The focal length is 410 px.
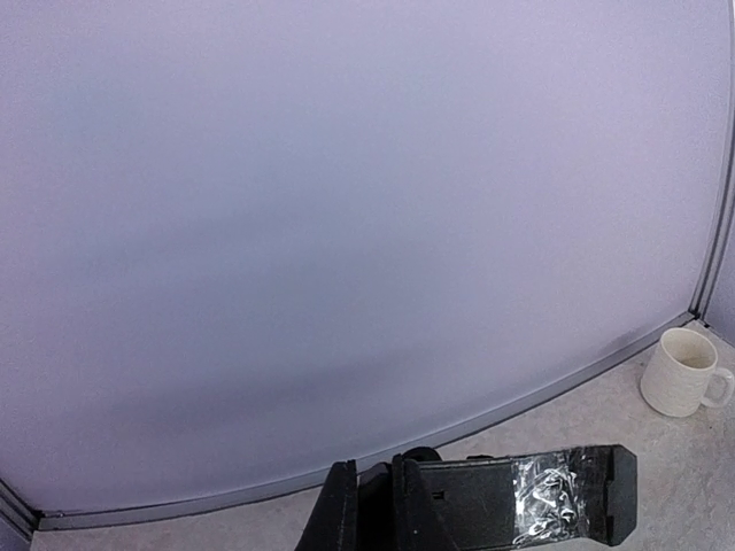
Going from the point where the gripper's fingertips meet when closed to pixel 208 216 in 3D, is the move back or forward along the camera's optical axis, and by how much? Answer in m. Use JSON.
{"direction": "forward", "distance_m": 0.203}

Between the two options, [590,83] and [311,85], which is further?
[590,83]

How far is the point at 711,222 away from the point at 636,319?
0.802 ft

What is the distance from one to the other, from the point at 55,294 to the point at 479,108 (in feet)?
1.326

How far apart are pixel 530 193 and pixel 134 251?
36.8 centimetres

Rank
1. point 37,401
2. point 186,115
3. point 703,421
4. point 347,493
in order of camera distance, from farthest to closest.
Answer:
point 703,421 → point 37,401 → point 186,115 → point 347,493

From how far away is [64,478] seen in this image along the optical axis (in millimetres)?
354

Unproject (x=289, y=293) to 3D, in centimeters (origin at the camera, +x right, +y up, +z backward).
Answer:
(-6.8, -1.5, -34.8)

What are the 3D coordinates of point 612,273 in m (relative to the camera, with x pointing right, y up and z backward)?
(0.332, 0.003, -0.484)

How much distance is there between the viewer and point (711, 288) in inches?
23.13

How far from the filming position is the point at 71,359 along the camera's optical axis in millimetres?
304

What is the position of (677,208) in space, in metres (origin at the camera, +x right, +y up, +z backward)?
(0.465, 0.103, -0.483)

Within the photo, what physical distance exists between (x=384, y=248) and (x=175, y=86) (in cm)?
21.9

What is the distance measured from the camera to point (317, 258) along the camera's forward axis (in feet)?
1.122

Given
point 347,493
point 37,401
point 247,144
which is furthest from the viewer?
point 37,401

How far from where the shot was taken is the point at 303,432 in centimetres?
42.3

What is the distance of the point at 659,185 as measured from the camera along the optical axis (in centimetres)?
44.8

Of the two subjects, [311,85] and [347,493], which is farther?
[311,85]

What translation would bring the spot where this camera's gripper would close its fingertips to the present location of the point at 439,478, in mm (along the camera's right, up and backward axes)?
(17, -2, -2)

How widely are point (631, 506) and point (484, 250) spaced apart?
0.329m

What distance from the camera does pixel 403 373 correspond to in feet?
1.409

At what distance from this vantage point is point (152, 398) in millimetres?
347

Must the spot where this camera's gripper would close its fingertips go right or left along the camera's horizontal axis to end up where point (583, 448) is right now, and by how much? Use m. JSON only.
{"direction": "right", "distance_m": 0.059}

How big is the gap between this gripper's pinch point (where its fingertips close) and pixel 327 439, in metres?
0.373

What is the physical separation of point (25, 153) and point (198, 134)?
14.6 cm

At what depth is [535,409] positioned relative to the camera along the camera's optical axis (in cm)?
48.4

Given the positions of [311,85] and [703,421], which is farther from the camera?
[703,421]
